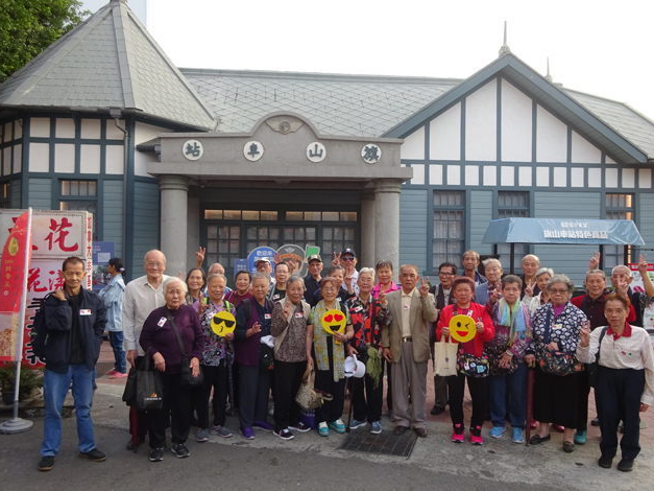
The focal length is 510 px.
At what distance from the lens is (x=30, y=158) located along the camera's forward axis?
11493 millimetres

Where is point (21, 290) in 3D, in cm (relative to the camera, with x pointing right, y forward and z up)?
(-331, 552, -49)

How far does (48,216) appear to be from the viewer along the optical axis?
5.97m

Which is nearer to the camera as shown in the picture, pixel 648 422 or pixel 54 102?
pixel 648 422

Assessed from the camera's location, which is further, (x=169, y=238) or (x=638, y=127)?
(x=638, y=127)

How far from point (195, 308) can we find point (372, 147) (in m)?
6.91

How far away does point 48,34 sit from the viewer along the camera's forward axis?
15.9 meters

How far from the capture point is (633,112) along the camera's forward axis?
53.1ft

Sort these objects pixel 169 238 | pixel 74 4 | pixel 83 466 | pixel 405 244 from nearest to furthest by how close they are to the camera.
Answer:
pixel 83 466, pixel 169 238, pixel 405 244, pixel 74 4

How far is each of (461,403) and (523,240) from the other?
640 cm

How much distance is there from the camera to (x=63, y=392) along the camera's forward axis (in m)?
4.55

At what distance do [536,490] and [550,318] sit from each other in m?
1.58

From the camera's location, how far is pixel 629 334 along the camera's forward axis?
4452mm

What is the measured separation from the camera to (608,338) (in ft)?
14.9

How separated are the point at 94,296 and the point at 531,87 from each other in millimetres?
11675

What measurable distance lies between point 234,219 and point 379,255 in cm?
442

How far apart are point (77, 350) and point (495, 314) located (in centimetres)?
394

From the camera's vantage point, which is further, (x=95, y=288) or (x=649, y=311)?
(x=95, y=288)

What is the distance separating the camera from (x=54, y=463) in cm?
451

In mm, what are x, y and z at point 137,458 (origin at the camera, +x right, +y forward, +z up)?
(-1728, 4647, -1932)

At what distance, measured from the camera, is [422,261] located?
12784 millimetres

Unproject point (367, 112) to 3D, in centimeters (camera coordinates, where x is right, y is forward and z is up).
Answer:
(119, 1499, 390)

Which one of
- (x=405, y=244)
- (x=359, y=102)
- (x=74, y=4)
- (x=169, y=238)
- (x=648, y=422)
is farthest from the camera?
(x=74, y=4)
